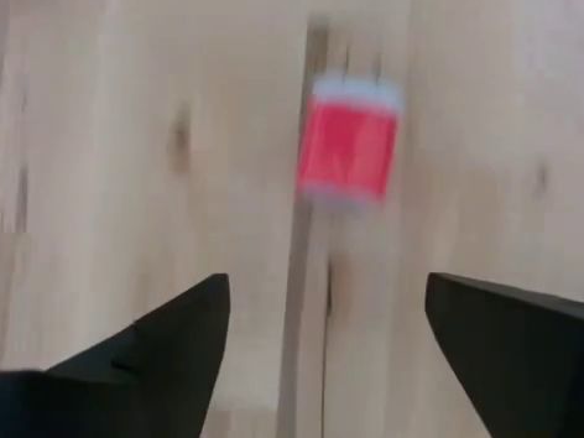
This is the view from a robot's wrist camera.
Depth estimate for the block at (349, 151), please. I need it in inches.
Around 5.4 inches

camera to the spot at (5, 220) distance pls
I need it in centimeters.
Around 17.3 centimeters

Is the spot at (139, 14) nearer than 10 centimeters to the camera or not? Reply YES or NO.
NO

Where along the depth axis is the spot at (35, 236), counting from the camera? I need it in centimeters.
Around 17.2 centimeters

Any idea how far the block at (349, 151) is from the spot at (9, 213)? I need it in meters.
Around 0.149 meters

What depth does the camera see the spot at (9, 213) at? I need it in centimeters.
Around 17.3 centimeters

